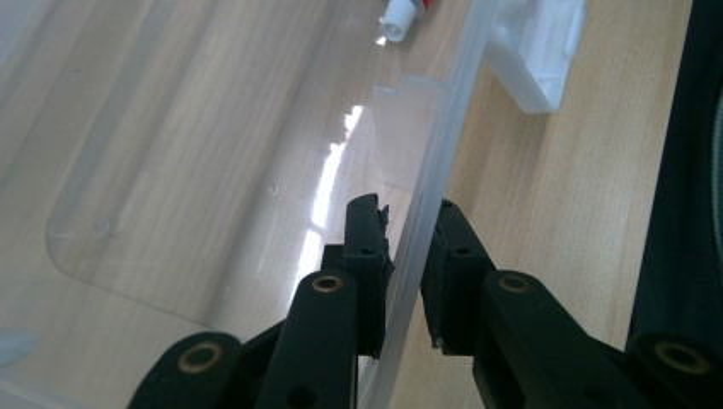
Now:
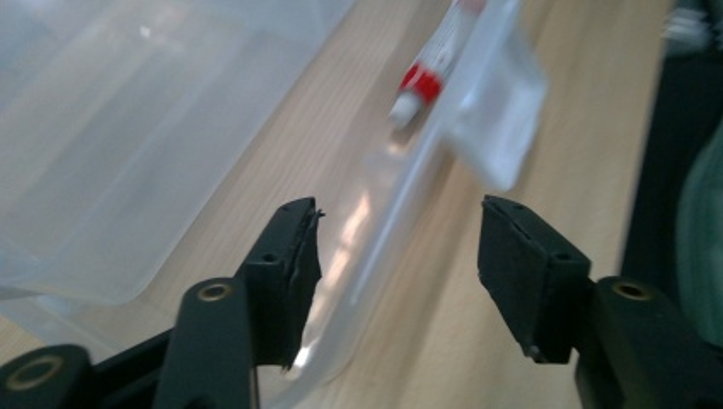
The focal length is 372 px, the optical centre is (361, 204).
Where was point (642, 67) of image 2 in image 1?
out of view
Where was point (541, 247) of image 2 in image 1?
on the gripper
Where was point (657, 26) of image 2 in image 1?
out of view
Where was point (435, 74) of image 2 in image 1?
out of view
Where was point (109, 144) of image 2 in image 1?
[21, 80]
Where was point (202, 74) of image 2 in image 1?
out of view
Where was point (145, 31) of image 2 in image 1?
out of view
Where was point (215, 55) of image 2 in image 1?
out of view
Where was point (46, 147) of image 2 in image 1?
out of view
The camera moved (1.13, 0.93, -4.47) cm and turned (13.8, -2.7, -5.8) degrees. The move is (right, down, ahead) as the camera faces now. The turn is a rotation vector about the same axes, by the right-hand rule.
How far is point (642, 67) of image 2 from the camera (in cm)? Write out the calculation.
Match in image 1: out of view, so can't triangulate
Depth ≈ 26.8 cm
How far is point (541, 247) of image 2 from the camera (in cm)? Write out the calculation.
Match in image 1: it moves with the camera, so can't triangulate
Depth ≈ 7.4 cm
